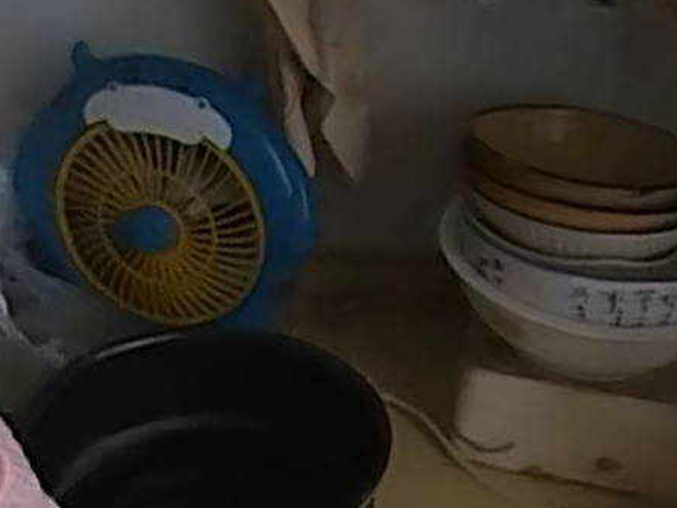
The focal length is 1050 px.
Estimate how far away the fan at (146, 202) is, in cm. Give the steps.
Opposite edges: (12, 185), (312, 185)
Actual span ≈ 24.5 cm
Span in the image = 312 - 12 = 300 px
Depth = focal length * actual span / span in the image = 1050 * 24.5 / 300 = 85.8 cm
